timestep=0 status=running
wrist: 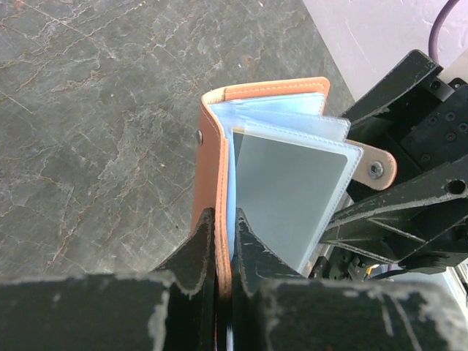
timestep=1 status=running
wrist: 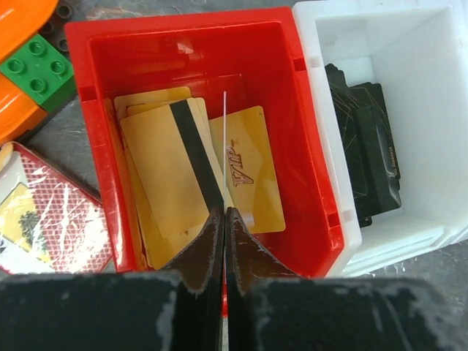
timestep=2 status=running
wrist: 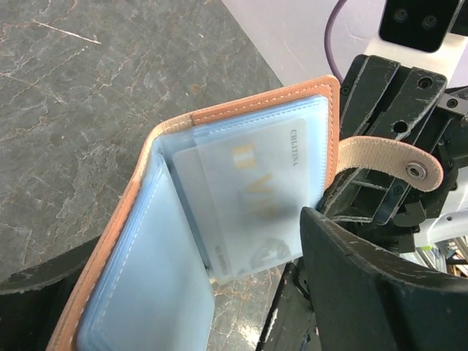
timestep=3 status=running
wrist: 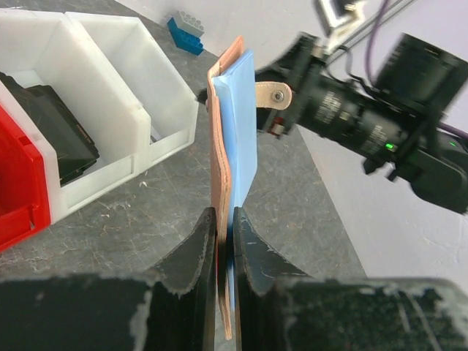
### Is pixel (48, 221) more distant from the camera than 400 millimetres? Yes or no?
no

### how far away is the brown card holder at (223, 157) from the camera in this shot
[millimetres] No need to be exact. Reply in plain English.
115 millimetres from the camera.

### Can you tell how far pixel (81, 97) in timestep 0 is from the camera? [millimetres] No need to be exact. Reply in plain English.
The camera is 256 millimetres from pixel (81, 97) in timestep 0.

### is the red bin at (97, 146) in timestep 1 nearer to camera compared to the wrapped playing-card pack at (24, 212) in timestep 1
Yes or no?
yes

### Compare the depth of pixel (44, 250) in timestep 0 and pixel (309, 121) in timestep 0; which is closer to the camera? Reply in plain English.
Pixel (309, 121) in timestep 0 is closer.

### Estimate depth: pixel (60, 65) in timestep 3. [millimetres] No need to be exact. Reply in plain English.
Its depth is about 339 millimetres.

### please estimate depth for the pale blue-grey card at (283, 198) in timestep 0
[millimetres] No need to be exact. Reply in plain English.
Its depth is about 155 millimetres.

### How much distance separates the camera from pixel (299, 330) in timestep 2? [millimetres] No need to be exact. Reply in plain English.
Its depth is about 409 millimetres.

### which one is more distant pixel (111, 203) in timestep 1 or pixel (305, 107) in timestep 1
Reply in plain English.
Pixel (305, 107) in timestep 1.

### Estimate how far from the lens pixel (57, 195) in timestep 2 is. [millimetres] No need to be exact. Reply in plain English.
Somewhere near 264 millimetres.

